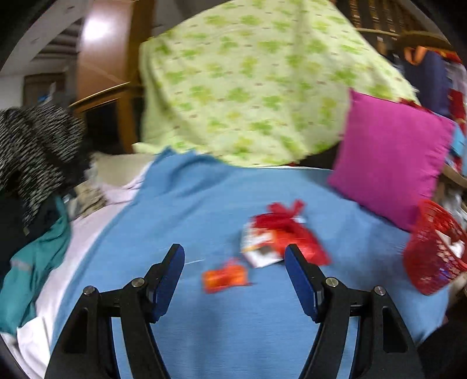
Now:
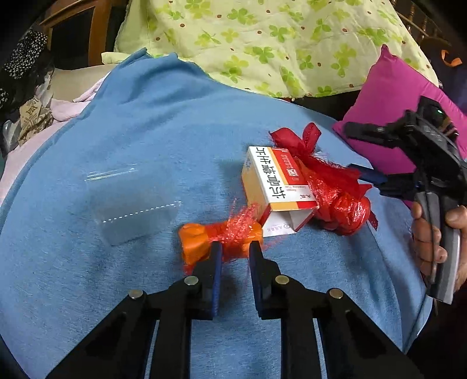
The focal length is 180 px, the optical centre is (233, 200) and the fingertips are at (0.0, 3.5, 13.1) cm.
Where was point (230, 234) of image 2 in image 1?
[226, 273]
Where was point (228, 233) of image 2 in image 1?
[225, 273]
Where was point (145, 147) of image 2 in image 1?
[184, 230]
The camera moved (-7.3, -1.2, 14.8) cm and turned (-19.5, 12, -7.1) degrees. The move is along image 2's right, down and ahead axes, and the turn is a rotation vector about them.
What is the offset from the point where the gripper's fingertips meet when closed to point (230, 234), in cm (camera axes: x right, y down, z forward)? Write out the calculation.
Match in image 1: (226, 273)
Lens distortion: small
Without the rotation = (226, 273) rotated by (19.5, -12, 7.1) degrees = (184, 206)
Disparity in x = 184 - 230 = -46 px
Pixels from centre = 184 - 233 = -49 px
Depth = (focal length * move right - pixels from centre * move ahead) / disparity = (180 * (-7.3) - (-49) * 14.8) / (-46) = (-1314 - (-725.2)) / (-46) = -588.8 / (-46) = 12.8 cm
Right of the camera = (x - centre x) * depth / focal length = (230 - 233) * 12.8 / 180 = -0.2 cm
Down from the camera = (y - centre y) * depth / focal length = (234 - 200) * 12.8 / 180 = 2.4 cm
Offset = (right, down, depth) - fingertips = (-0.2, 2.4, 12.8) - (0.0, 3.5, 13.1) = (-0.2, -1.1, -0.3) cm
Would closing now pinch that exact spot? maybe
